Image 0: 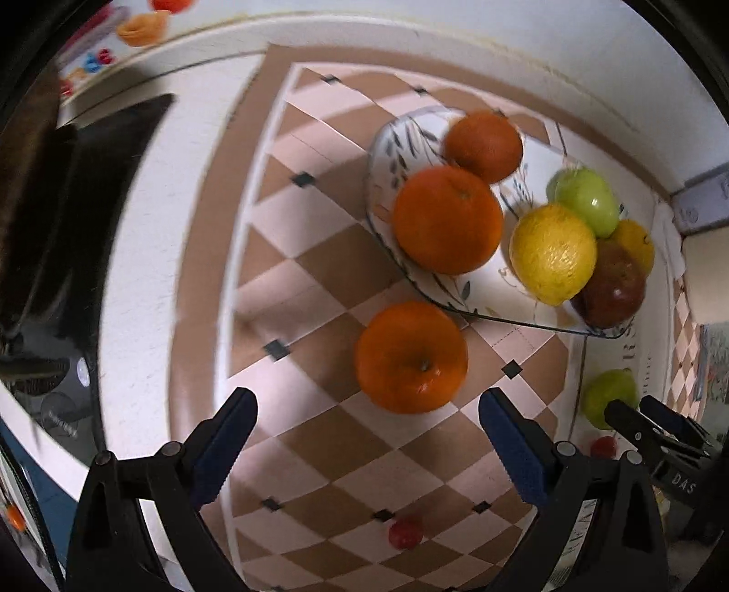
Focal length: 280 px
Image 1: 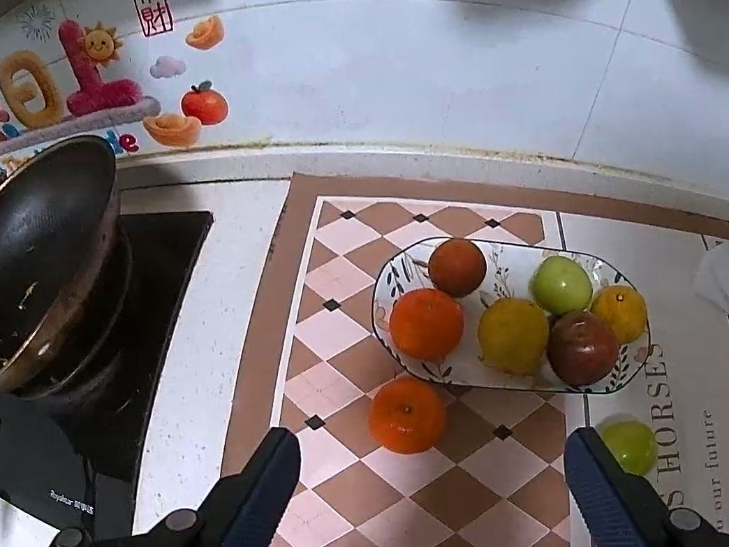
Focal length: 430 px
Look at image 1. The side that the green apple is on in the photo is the right.
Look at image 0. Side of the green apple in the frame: right.
